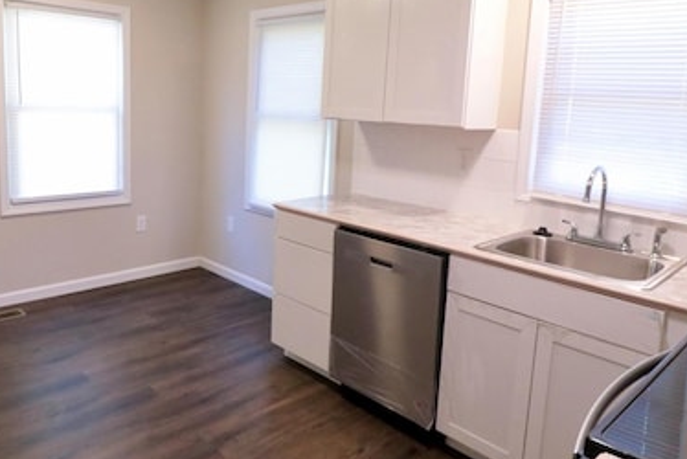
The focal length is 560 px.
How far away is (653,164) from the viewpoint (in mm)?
2518

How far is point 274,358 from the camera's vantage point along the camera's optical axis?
3.32 metres

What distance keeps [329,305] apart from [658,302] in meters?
1.49

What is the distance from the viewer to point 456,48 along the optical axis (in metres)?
2.66

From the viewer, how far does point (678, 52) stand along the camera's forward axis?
7.85 ft

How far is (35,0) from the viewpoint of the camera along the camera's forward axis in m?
3.41

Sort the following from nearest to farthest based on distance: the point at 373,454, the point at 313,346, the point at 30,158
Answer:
1. the point at 373,454
2. the point at 313,346
3. the point at 30,158

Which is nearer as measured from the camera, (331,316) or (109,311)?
(331,316)

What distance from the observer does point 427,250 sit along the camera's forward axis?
2.51 m

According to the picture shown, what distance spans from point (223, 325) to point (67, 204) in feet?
4.84

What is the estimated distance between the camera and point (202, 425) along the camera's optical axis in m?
2.60

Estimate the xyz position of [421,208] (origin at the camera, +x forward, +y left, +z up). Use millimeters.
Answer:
(3214, -417, 126)

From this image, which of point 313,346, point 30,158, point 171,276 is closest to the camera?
point 313,346

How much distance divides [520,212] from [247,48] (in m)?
2.41

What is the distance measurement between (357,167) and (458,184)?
71 centimetres

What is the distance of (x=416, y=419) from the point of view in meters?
2.64

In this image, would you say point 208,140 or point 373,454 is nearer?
point 373,454

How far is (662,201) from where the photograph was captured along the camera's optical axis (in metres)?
2.51

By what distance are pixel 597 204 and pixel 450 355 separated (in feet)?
3.07

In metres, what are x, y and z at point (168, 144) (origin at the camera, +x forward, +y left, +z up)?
(4.43, 1.45, 0.70)

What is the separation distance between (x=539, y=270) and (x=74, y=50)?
3349 millimetres

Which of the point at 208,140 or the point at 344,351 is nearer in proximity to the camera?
the point at 344,351

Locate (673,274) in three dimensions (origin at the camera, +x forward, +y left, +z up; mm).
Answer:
(2242, -1178, -153)
